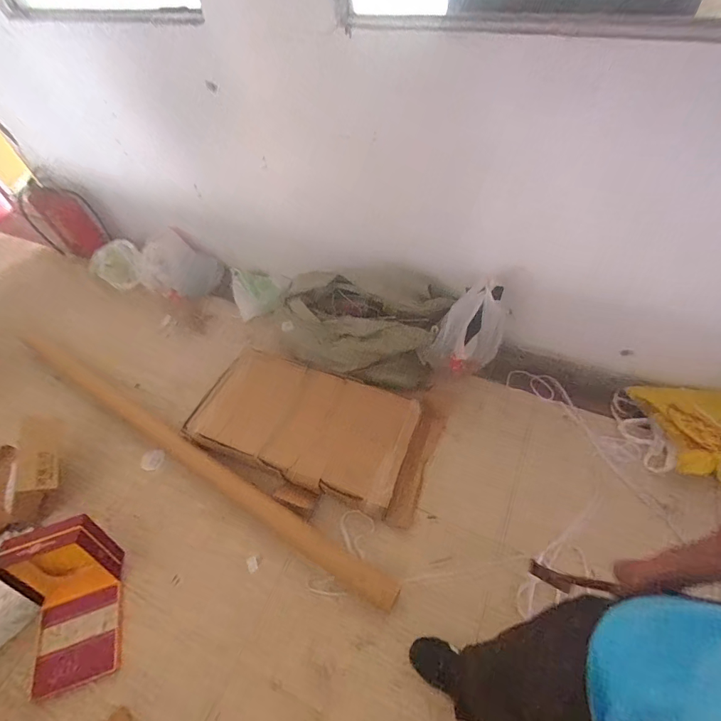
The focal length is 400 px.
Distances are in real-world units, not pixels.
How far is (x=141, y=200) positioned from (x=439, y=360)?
163.4 cm

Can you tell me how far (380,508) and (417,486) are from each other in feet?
0.49

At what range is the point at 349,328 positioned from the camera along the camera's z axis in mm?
1460

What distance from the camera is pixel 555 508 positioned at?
127.9cm

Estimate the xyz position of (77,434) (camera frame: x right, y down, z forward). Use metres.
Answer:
(-1.056, 0.277, 1.481)

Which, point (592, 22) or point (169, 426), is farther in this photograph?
point (169, 426)

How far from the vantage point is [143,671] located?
1.10 meters

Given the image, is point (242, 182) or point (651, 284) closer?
point (651, 284)

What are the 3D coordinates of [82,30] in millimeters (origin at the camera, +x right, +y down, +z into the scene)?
(-980, -1166, 1403)

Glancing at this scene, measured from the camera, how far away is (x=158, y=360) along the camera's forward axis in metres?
1.74

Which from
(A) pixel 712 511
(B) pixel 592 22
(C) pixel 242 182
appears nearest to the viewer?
(B) pixel 592 22

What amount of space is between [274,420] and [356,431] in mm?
296

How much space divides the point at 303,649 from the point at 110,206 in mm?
2168

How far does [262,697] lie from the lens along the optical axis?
1029 millimetres

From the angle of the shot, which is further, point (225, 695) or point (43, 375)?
point (43, 375)

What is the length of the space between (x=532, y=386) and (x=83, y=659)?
1631mm

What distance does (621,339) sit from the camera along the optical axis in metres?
1.43

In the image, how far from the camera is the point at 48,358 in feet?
5.92

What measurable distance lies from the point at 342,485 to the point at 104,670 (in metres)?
0.81

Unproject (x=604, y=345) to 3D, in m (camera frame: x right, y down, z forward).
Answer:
(0.890, -0.053, 1.453)

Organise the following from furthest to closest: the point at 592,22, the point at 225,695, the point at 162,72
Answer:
the point at 162,72 → the point at 225,695 → the point at 592,22

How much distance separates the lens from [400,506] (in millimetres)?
1262

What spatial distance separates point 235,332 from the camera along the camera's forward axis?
1.79 m
